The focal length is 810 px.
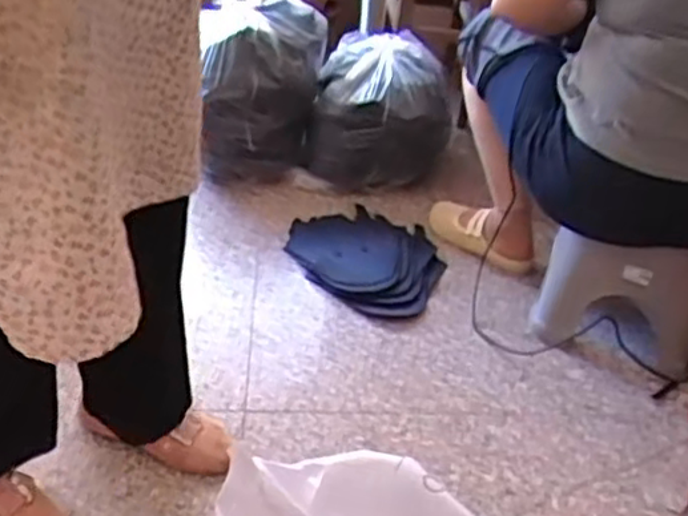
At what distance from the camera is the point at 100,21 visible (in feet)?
2.36

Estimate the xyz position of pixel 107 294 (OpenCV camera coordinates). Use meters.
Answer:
(-0.194, 0.030, 0.674)

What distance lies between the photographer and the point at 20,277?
65.3cm

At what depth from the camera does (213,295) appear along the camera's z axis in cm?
140.4

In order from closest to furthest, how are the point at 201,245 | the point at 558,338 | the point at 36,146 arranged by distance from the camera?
the point at 36,146 → the point at 558,338 → the point at 201,245

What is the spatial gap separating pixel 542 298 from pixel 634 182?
25.1 cm

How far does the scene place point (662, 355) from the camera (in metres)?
1.37

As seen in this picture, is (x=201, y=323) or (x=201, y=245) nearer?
(x=201, y=323)

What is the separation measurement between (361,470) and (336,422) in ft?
0.64

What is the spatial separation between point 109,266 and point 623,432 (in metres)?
0.85

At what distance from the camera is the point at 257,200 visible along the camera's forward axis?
5.514 feet

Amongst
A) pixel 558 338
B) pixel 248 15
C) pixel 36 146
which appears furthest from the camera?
pixel 248 15

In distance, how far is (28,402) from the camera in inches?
36.93

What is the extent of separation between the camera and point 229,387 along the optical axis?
122.2 cm

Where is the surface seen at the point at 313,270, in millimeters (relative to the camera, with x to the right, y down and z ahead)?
(-55, 23, 1468)

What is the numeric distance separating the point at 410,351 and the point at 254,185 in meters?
0.56

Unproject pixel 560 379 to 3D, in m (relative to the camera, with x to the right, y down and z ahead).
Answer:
(0.347, 0.195, 1.293)

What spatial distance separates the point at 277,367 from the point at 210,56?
2.385 ft

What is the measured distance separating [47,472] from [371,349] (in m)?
0.51

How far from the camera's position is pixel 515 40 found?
4.463ft

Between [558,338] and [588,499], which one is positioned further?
[558,338]

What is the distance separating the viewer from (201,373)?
1.24m

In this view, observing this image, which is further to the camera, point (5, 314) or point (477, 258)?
point (477, 258)
